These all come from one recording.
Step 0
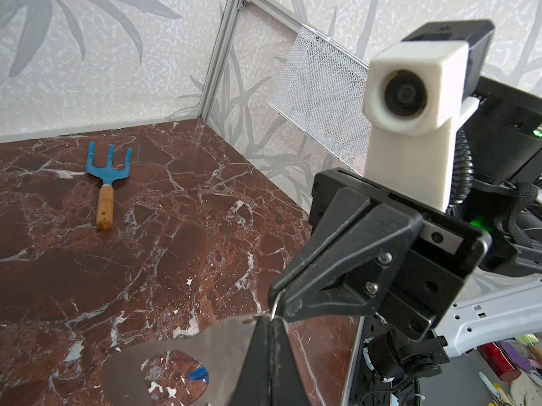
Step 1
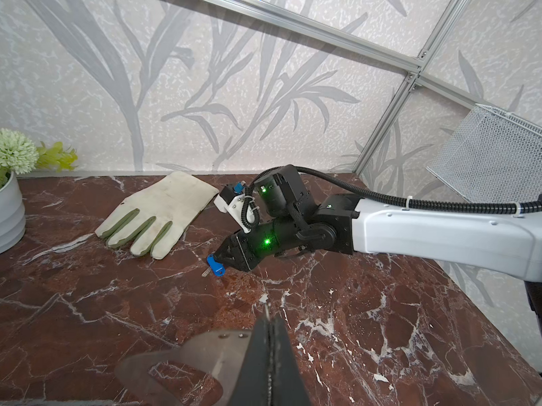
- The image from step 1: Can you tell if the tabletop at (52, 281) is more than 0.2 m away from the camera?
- yes
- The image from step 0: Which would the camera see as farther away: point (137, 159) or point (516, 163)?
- point (137, 159)
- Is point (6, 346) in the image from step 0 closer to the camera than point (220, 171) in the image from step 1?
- yes
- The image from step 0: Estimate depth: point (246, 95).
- approximately 0.742 m
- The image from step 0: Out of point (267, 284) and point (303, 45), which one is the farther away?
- point (303, 45)
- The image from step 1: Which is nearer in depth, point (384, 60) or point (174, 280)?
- point (174, 280)
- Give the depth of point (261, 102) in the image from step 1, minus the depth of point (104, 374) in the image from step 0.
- 0.373 m
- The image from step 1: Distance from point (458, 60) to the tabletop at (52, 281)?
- approximately 1.079 m
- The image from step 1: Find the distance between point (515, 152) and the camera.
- approximately 0.548 m
